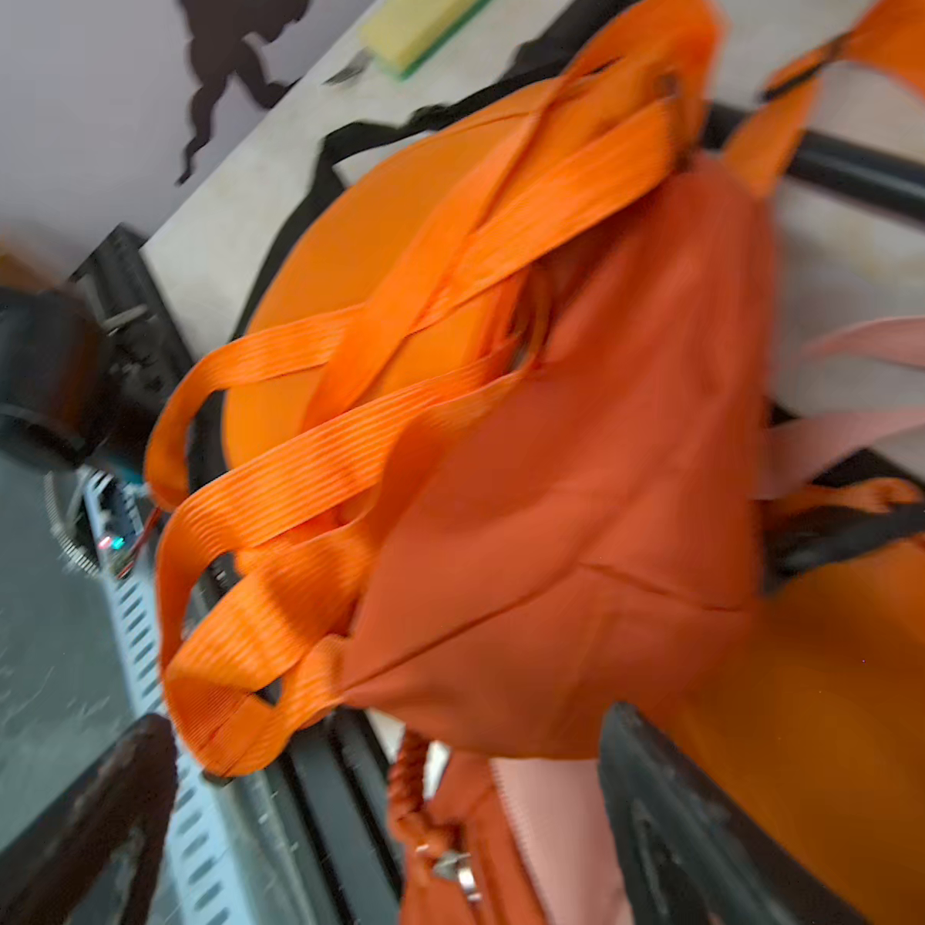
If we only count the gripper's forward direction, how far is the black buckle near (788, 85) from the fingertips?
about 22.5 centimetres
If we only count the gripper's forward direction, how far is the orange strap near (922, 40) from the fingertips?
about 24.1 centimetres
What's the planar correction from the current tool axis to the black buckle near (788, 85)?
right by 18.5 centimetres, then up by 12.0 centimetres
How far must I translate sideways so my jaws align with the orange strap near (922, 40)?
right by 25.4 centimetres
